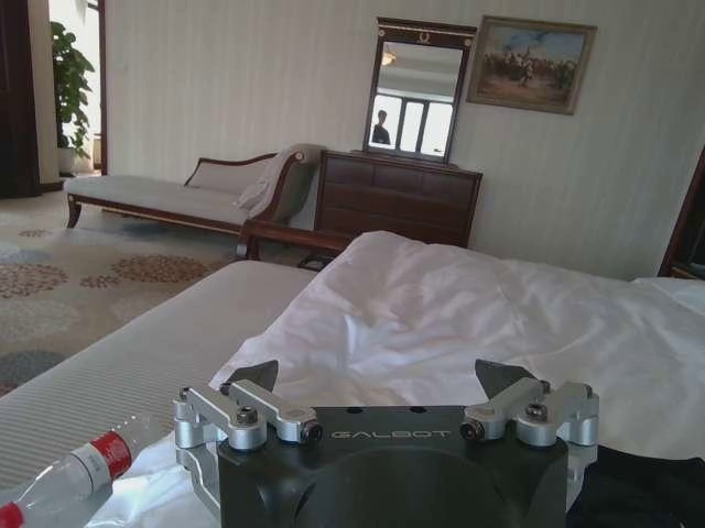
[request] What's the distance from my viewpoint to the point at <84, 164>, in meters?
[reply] Approximately 4.934 m.
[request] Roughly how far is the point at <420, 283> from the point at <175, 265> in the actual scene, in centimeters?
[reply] It comes to 214.5 cm.
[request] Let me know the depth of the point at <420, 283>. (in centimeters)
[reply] 117.2 cm or so.
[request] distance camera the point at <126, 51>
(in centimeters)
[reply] Roughly 355.9 cm from the viewpoint.
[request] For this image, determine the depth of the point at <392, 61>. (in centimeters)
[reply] I'd say 324.2 cm.
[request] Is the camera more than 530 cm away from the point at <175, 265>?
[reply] nope
